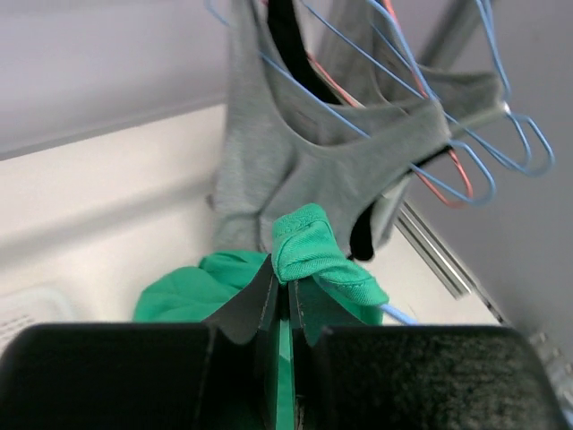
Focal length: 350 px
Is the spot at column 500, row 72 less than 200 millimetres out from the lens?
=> No.
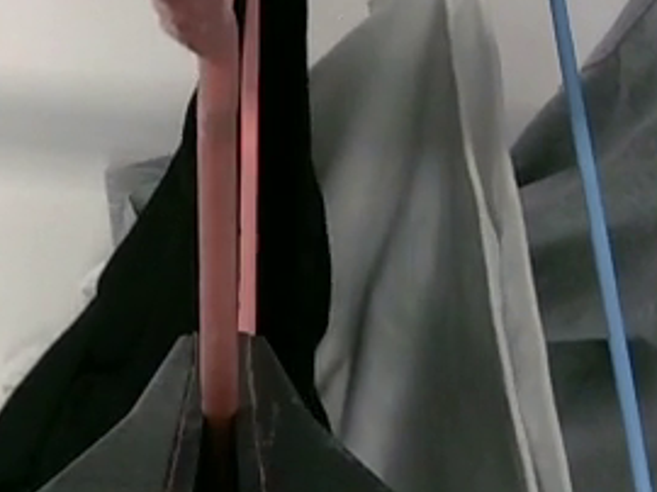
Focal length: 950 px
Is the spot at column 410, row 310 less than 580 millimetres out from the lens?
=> Yes.
